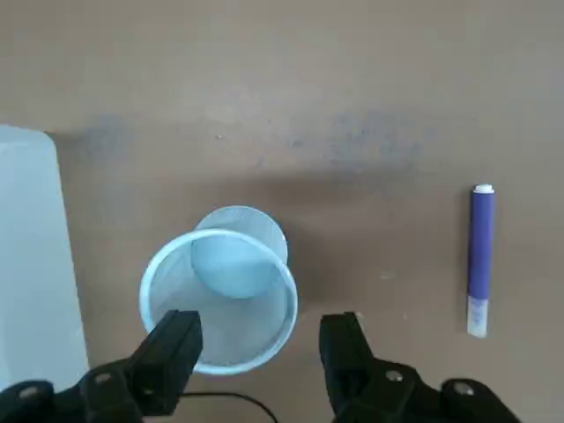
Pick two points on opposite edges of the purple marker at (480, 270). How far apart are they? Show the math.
Real span ≈ 13.4 cm
Edge pixels: (477, 336), (484, 184)
Span in pixels = √((484 − 477)² + (336 − 184)²) = 152 px
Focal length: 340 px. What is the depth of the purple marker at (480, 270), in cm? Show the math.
Distance from the camera = focal length × real span ÷ span in pixels = 340 × 13.4 ÷ 152 = 30.0 cm
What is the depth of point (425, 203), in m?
0.28
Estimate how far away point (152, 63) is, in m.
0.26
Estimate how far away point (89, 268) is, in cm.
28.8
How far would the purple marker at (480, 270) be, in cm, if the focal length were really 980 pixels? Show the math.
Distance from the camera = focal length × real span ÷ span in pixels = 980 × 13.4 ÷ 152 = 86.4 cm
